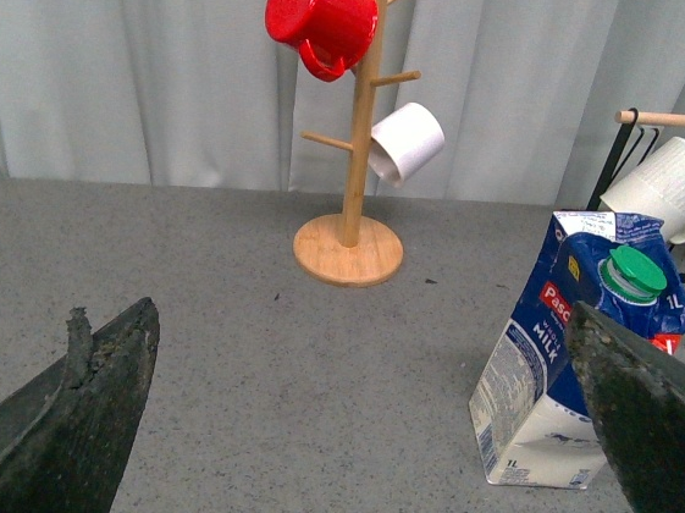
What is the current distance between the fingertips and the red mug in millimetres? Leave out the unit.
327
